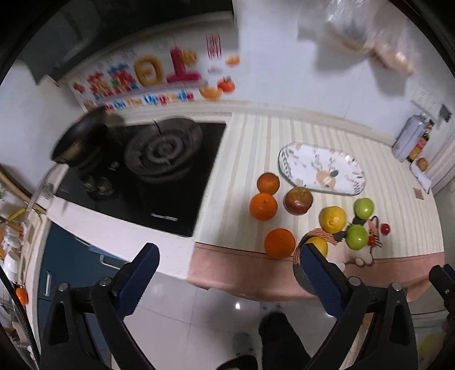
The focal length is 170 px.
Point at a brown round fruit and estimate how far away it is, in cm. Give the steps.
Pixel: (297, 201)
Opposite edges: (289, 212), (307, 188)
Size in pixels = sqrt((307 - 289)**2 + (212 - 188)**2) = 30 px
Actual size ~ 6.7 cm
Depth = focal length * actual size / size in pixels = 170 * 6.7 / 30 = 38.0 cm
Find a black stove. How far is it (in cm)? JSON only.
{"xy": [147, 176], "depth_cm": 47.1}
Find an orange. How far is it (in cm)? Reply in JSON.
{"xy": [280, 242], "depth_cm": 32.2}
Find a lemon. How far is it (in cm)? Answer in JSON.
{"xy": [332, 217], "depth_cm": 32.9}
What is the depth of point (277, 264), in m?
0.340
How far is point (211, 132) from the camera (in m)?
0.551
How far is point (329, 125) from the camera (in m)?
0.544
